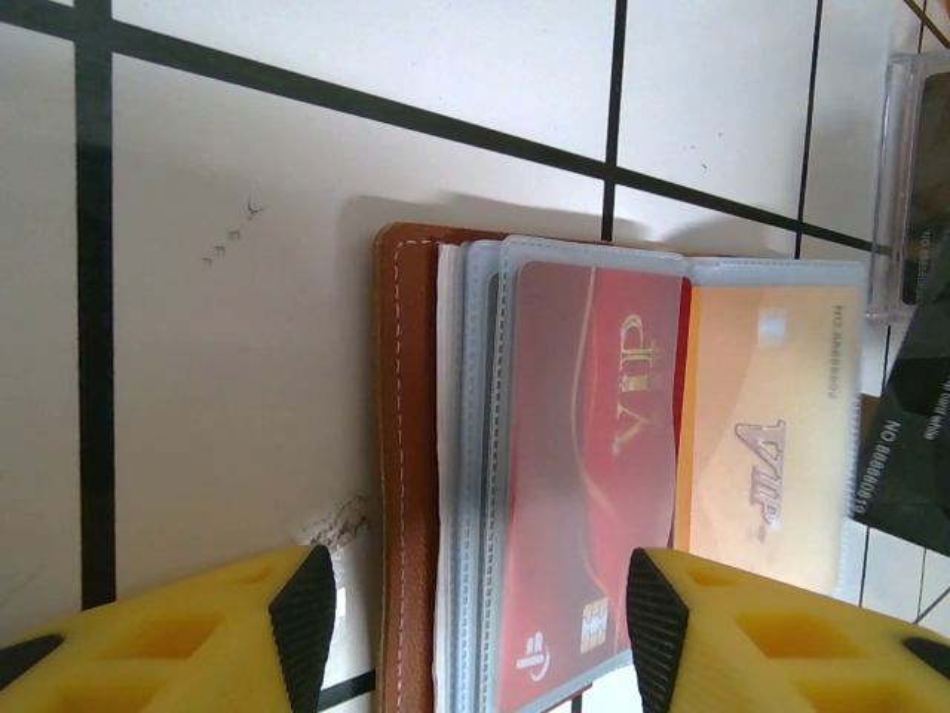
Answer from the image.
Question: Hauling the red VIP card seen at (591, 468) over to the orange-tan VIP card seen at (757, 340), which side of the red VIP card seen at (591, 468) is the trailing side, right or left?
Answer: left

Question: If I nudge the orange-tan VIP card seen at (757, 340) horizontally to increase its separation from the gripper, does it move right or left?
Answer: right

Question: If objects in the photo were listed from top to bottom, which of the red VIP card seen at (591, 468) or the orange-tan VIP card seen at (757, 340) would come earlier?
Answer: the orange-tan VIP card

